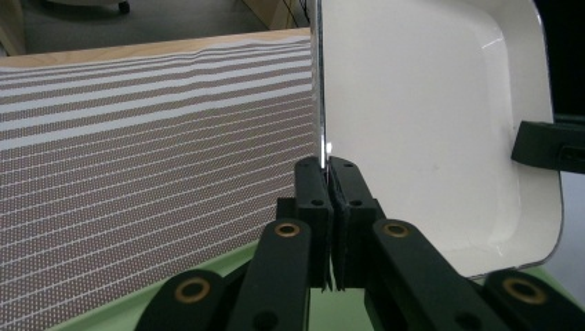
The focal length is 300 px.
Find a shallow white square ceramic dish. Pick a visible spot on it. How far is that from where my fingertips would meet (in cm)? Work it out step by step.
Where the fingertips would meet: pixel (320, 182), depth ≈ 11.2 cm
Shallow white square ceramic dish: pixel (433, 86), depth ≈ 18.0 cm
Ahead = object depth − fingertip depth = 18.0 − 11.2 = 6.8 cm
Right of the fingertips ≈ 7.5 cm
Down from the fingertips ≈ -5.4 cm
Total distance = √(ahead² + right² + down²) = √(6.8² + 7.5² + (-5.4)²) = 11.5 cm
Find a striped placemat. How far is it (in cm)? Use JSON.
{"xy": [153, 144], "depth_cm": 26.1}
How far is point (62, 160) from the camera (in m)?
0.234
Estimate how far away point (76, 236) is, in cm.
19.9
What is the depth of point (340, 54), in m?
0.166
